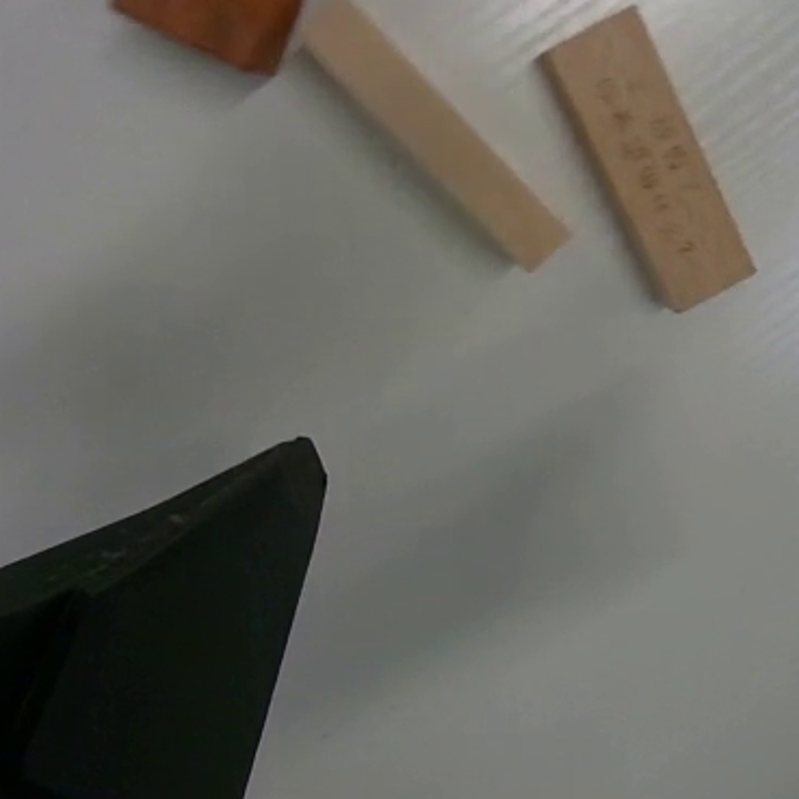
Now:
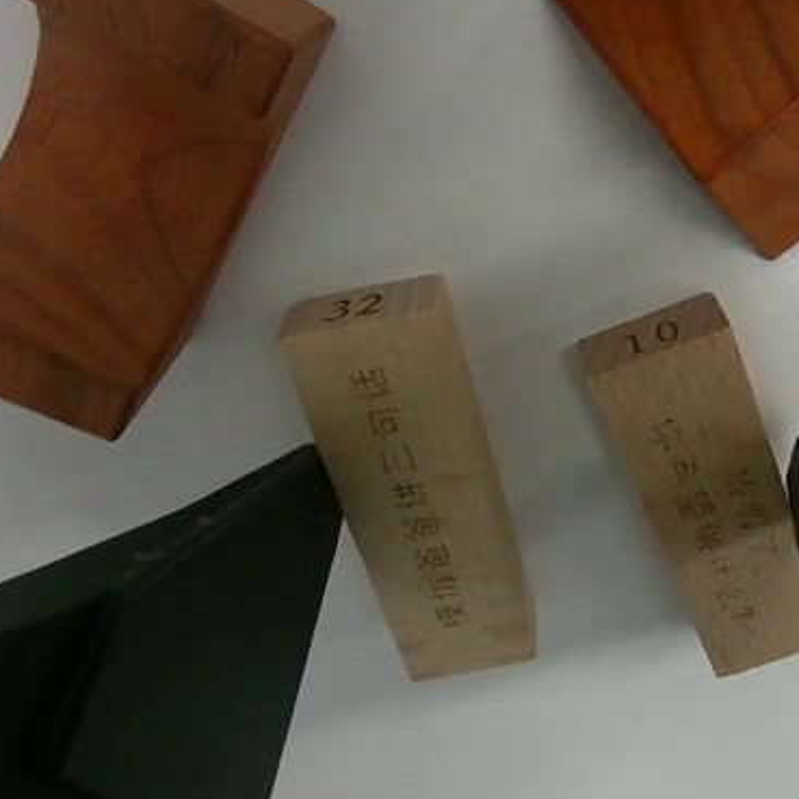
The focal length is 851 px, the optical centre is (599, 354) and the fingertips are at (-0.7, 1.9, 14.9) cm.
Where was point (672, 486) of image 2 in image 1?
[615, 133]
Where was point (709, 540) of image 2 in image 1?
[649, 180]
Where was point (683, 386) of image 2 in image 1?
[614, 50]
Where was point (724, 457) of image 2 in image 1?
[649, 108]
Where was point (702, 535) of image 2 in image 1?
[644, 176]
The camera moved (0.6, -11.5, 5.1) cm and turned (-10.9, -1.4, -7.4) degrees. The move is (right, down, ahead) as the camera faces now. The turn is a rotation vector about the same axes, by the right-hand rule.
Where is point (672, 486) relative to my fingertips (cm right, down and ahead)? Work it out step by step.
Same point in image 1: (615, 133)
Lens distortion: small
Without the rotation = (615, 133) rotated by (10.9, 1.4, 7.4) degrees = (679, -45)
Shift in y = -45 - 486 = -531 px
Pixels from centre = -45 - 354 = -399 px
Depth = (focal length × move down - pixels from centre × move ahead) / shift = (851 × (-11.5) - (-399) × 5.1) / (-531) = (-9786.5 - (-2034.9)) / (-531) = -7751.6 / (-531) = 14.6 cm
Right of the camera = (x - centre x) × depth / focal length = (672 - 599) × 14.6 / 851 = 1.3 cm
Down from the camera = (y - centre y) × depth / focal length = (486 - 354) × 14.6 / 851 = 2.3 cm
From the fingertips = (right, down, depth) - fingertips = (1.3, 2.3, 14.6) - (-0.7, 1.9, 14.9) = (2.0, 0.4, -0.3) cm
Between the fingers? yes
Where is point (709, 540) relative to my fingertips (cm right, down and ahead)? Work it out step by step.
Same point in image 1: (649, 180)
Lens distortion: small
Without the rotation = (649, 180) rotated by (10.9, 1.4, 7.4) degrees = (708, 12)
Shift in y = 12 - 540 = -528 px
Pixels from centre = 12 - 354 = -342 px
Depth = (focal length × move down - pixels from centre × move ahead) / shift = (851 × (-11.5) - (-342) × 5.1) / (-528) = (-9786.5 - (-1744.2)) / (-528) = -8042.3 / (-528) = 15.2 cm
Right of the camera = (x - centre x) × depth / focal length = (709 - 599) × 15.2 / 851 = 2.0 cm
Down from the camera = (y - centre y) × depth / focal length = (540 - 354) × 15.2 / 851 = 3.3 cm
From the fingertips = (right, down, depth) - fingertips = (2.0, 3.3, 15.2) - (-0.7, 1.9, 14.9) = (2.7, 1.4, 0.3) cm
Between the fingers? maybe
